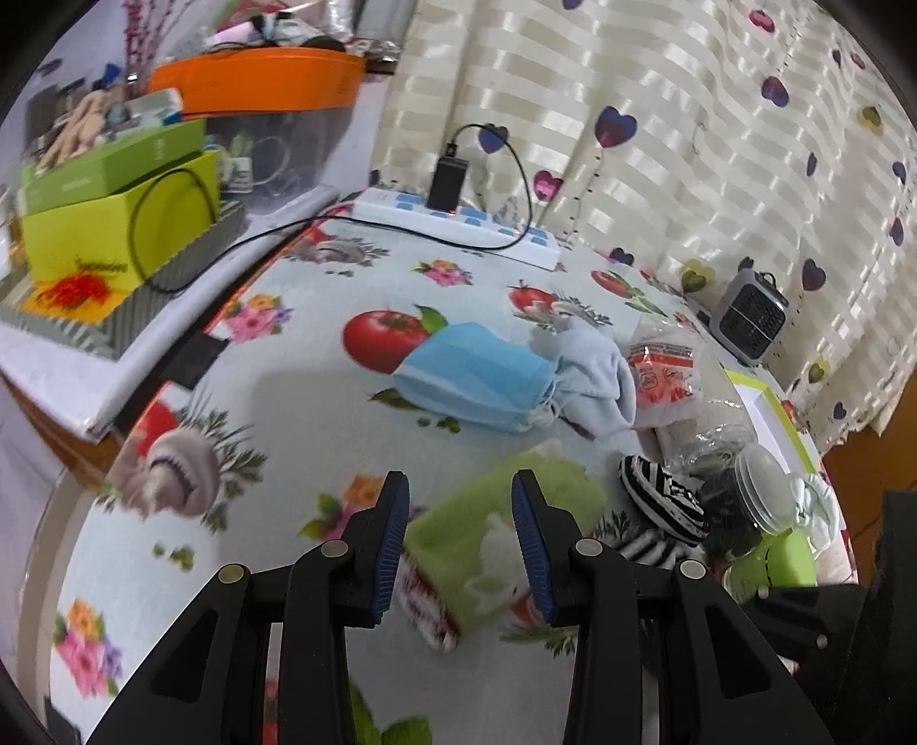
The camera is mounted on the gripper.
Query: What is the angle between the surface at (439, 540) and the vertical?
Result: 84 deg
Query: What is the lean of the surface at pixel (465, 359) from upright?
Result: 65 deg
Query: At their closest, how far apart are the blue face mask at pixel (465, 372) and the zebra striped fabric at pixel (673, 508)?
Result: 53 millimeters
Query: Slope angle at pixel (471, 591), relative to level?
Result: 17 deg
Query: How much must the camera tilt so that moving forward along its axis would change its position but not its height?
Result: 42 deg
